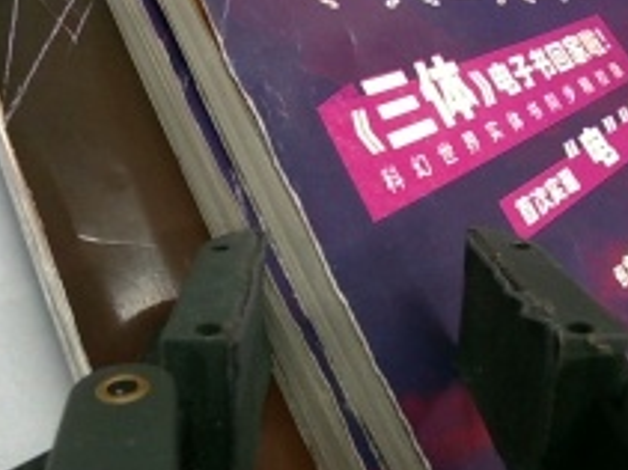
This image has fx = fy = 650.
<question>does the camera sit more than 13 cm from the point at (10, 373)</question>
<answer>no</answer>
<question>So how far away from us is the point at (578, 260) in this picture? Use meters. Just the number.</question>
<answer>0.133</answer>
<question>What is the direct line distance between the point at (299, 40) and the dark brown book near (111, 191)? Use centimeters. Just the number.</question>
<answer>4.2</answer>
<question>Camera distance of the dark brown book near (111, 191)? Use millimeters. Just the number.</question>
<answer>93</answer>
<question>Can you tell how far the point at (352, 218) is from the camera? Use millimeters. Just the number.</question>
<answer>97</answer>
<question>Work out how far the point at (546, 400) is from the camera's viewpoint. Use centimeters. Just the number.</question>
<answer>7.1</answer>
